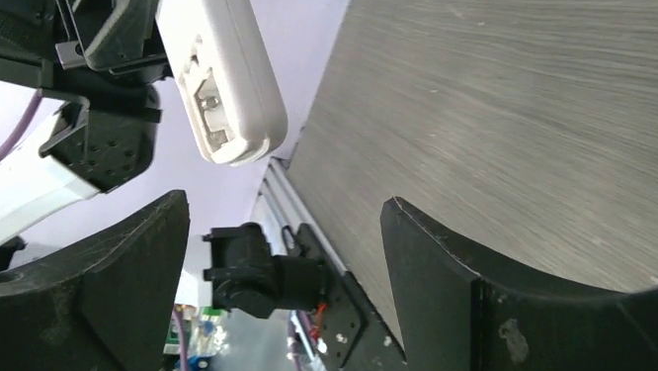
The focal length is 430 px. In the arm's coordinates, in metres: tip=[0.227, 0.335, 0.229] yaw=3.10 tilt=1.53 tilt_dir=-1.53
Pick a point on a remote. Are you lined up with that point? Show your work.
Remote: pixel (217, 36)
Going straight down, the gripper lands at: (643, 286)
Error right in the picture ≈ 0.047 m, after correcting for the viewing angle (in raw pixels, the point is left of the landing spot)
Error up in the picture ≈ 0.015 m
Picture right, in the arm's axes = (cos(yaw), sin(yaw)) = (cos(3.10), sin(3.10)) = (-0.999, 0.042)
Picture up, in the arm's axes = (-sin(yaw), cos(yaw)) = (-0.042, -0.999)
Move = error right × picture right + error up × picture up = 0.047 × (-0.999, 0.042) + 0.015 × (-0.042, -0.999) = (-0.048, -0.013) m
New position = tip + move = (0.227, 0.335) + (-0.048, -0.013) = (0.179, 0.322) m
Length of the move = √((-0.048)² + (-0.013)²) = 0.050 m
Lined up (within 0.02 m)? 0.050 ≥ 0.02, so no
